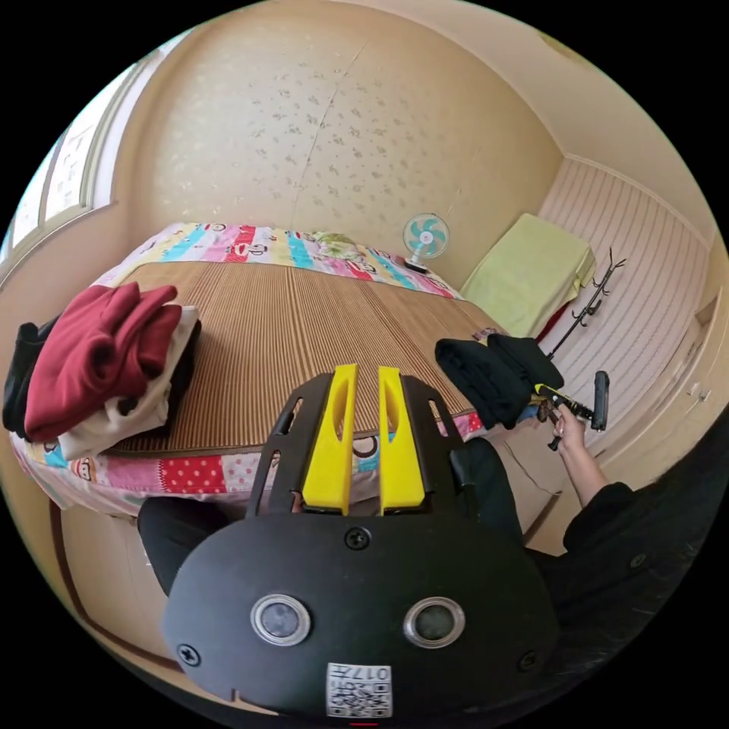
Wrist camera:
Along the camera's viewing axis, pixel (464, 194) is 146cm out.
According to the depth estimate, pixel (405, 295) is 106cm from the camera.
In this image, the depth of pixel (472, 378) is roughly 58cm.
